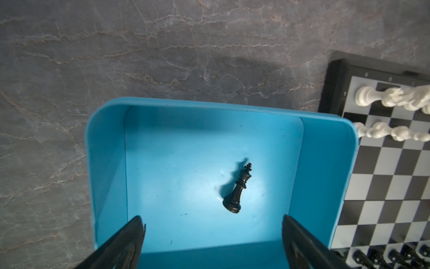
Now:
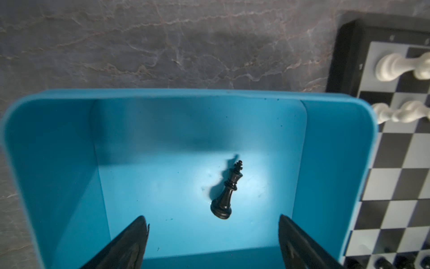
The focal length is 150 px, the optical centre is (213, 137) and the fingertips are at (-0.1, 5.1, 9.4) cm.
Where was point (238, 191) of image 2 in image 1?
[246, 189]
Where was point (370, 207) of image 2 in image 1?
[350, 206]
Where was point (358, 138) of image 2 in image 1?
[344, 148]
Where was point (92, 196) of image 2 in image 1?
[117, 191]
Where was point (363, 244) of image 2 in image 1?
[344, 238]
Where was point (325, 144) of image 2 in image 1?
[319, 153]
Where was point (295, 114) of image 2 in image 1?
[294, 127]
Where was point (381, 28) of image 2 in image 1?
[359, 67]
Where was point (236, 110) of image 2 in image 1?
[248, 121]
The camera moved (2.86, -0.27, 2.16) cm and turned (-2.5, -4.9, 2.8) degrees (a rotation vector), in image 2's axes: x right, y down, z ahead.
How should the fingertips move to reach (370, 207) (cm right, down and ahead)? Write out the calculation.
In image 1: (350, 206)
Lens distortion: small
With the camera's turn undone = (350, 206) rotated by (2.5, 4.9, -2.8) degrees = (376, 196)
Disparity in y = 196 - 207 = -11 px
Pixels from centre = 196 - 137 = 59 px
Depth = (focal length * move down - pixels from centre * move ahead) / disparity = (150 * (-0.27) - 59 * 2.16) / (-11) = (-40.5 - 127.44) / (-11) = -167.94 / (-11) = 15.3 cm
Right of the camera ≈ 16.1 cm
Down from the camera ≈ 6.7 cm
Offset = (right, down, depth) - fingertips = (16.1, 6.7, 15.3) - (-0.1, 5.1, 9.4) = (16.2, 1.6, 5.9) cm
Between the fingers? no
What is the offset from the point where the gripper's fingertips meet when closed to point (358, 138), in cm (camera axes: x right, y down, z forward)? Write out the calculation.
In image 1: (344, 148)
Lens distortion: small
With the camera's turn undone = (344, 148) rotated by (2.5, 4.9, -2.8) degrees = (369, 135)
Disparity in x = 369 - 358 = 11 px
Pixels from centre = 369 - 213 = 156 px
Depth = (focal length * move right - pixels from centre * move ahead) / disparity = (150 * 2.86 - 156 * 2.16) / 11 = (429 - 336.96) / 11 = 92.04 / 11 = 8.4 cm
Right of the camera = (x - centre x) * depth / focal length = (358 - 213) * 8.4 / 150 = 8.1 cm
Down from the camera = (y - centre y) * depth / focal length = (138 - 137) * 8.4 / 150 = 0.1 cm
Offset = (right, down, depth) - fingertips = (8.1, 0.1, 8.4) - (-0.1, 5.1, 9.4) = (8.2, -5.0, -1.0) cm
Between the fingers? no
